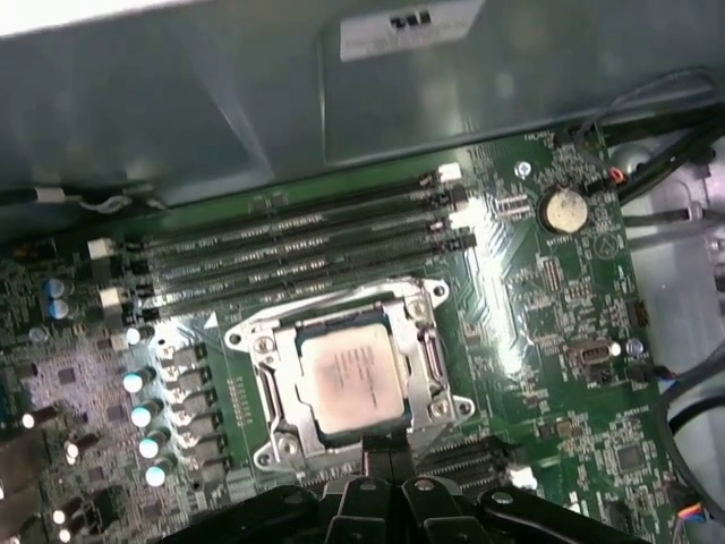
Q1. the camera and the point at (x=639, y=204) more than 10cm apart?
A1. yes

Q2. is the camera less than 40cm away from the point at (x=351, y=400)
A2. yes

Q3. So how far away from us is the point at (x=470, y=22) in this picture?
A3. 9.9cm

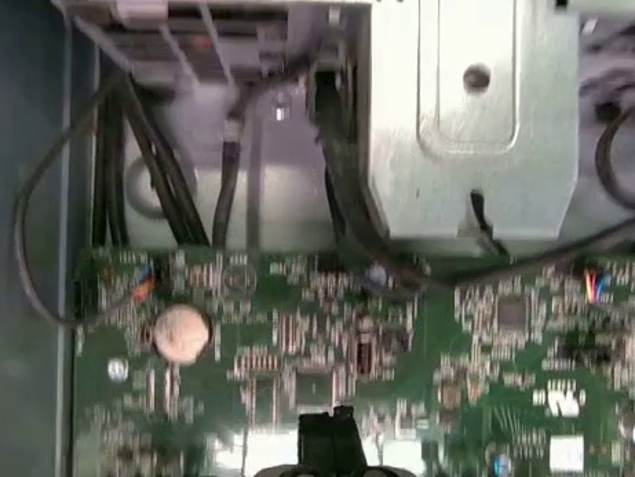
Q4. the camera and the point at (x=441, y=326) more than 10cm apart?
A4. yes

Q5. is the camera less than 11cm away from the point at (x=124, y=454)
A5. no

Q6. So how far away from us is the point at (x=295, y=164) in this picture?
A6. 21.6cm

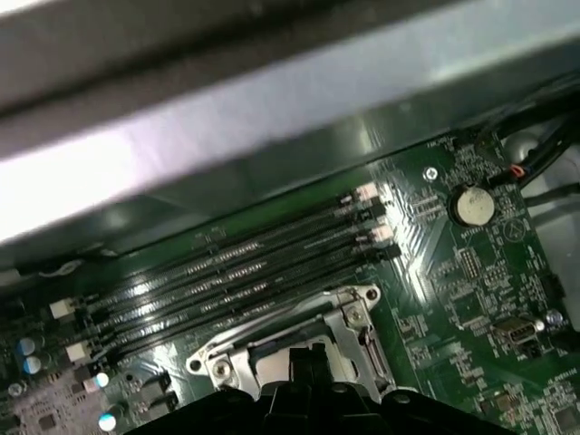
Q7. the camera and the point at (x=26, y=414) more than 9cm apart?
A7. yes

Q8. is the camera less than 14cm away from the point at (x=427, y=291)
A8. no

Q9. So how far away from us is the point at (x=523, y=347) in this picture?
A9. 18.4cm

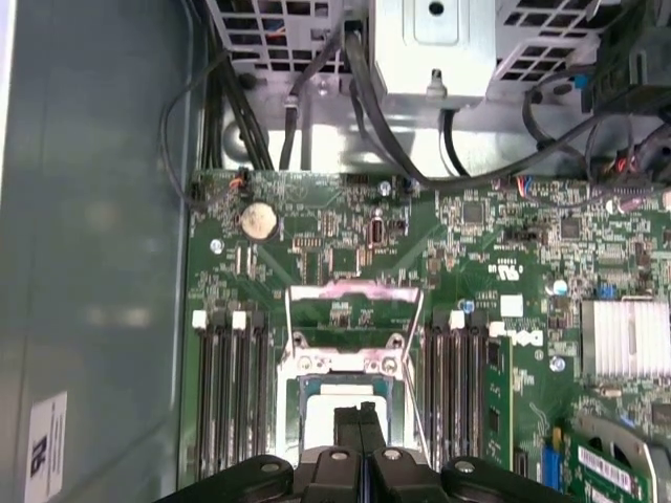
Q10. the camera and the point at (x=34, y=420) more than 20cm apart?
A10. no

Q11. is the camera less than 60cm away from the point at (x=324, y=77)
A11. yes

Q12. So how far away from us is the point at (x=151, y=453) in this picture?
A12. 19.5cm

